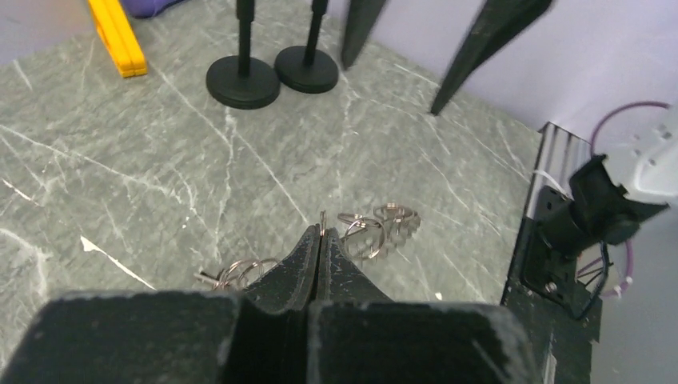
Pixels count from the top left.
**The surface at 561,70 closer than the surface at 418,284?
[A] Yes
[B] No**
B

**Depth of the surface at 149,124 from the viewer?
[A] 451 millimetres
[B] 212 millimetres**
A

**If I'm looking through this camera, how far away is the surface at 131,98?
[A] 818 millimetres
[B] 269 millimetres
[C] 155 millimetres
[D] 469 millimetres**
D

**Okay, the surface at 298,263 versus the surface at 512,180: which one's closer to the camera?
[A] the surface at 298,263
[B] the surface at 512,180**
A

**At what distance from the camera does the surface at 22,301 appear?
[A] 571 millimetres
[B] 310 millimetres**
B

**What is the direct line distance between the surface at 131,98 and the surface at 149,124?
[A] 56 millimetres
[B] 106 millimetres
[C] 201 millimetres**
A

**distance from the surface at 418,284 to the surface at 22,301?
[A] 396 millimetres
[B] 766 millimetres
[C] 1479 millimetres
[D] 2856 millimetres**
A

